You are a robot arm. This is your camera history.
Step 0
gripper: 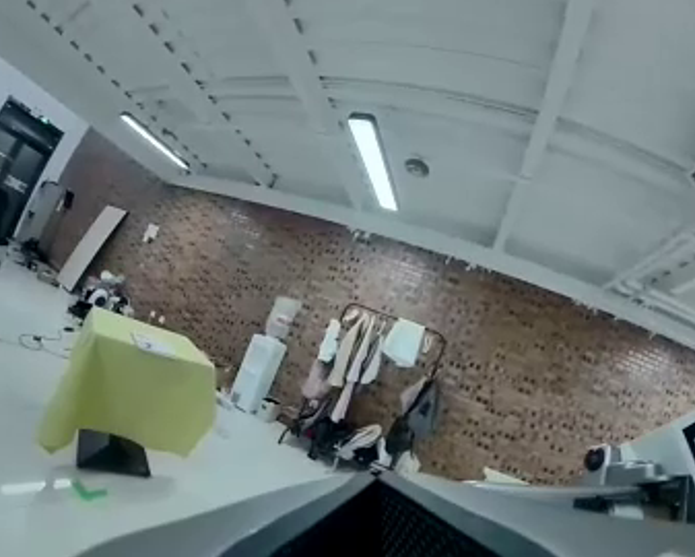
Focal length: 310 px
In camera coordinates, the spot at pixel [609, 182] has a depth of 1.86m.
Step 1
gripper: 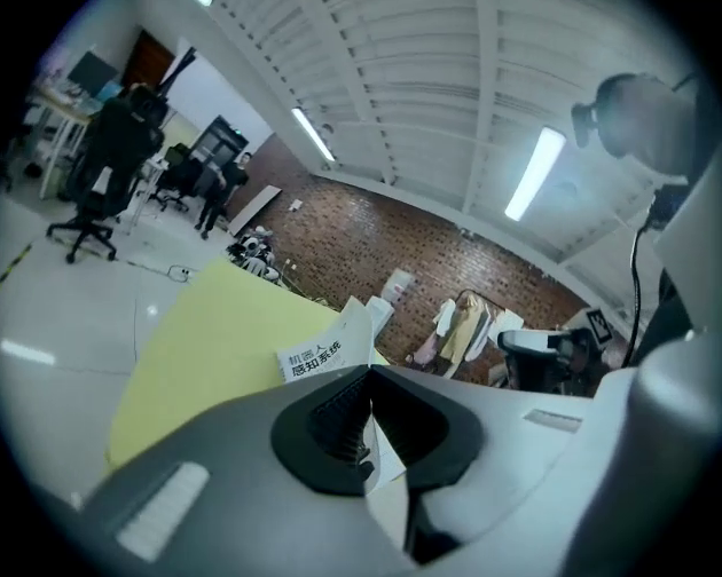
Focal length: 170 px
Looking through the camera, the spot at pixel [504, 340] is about 0.18m away.
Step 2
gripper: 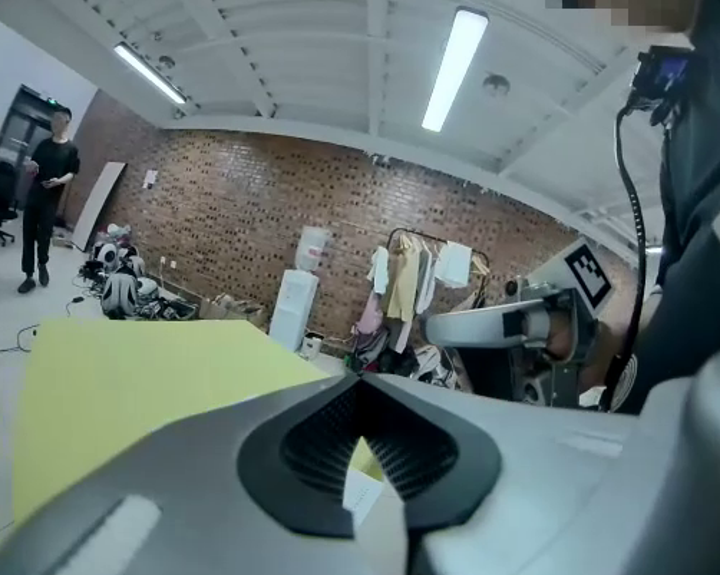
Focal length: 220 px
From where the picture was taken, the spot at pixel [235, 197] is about 2.38m away.
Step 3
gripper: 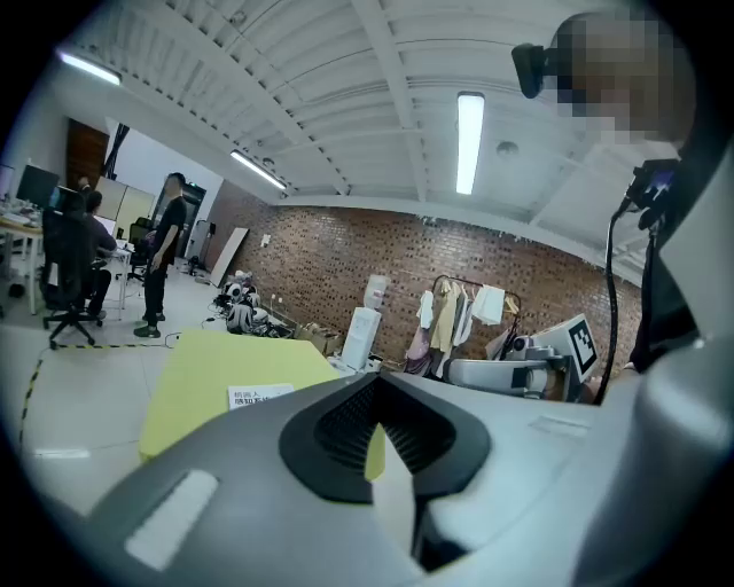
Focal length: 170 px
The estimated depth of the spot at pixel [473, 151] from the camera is 1.12m.
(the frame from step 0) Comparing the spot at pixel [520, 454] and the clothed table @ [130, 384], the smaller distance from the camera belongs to the clothed table @ [130, 384].
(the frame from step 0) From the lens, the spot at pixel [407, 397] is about 2.74m away.
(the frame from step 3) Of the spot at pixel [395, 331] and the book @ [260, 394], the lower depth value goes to the book @ [260, 394].
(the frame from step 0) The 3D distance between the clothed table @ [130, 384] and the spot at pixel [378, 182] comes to 2.32m.
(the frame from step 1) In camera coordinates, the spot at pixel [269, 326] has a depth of 0.36m.
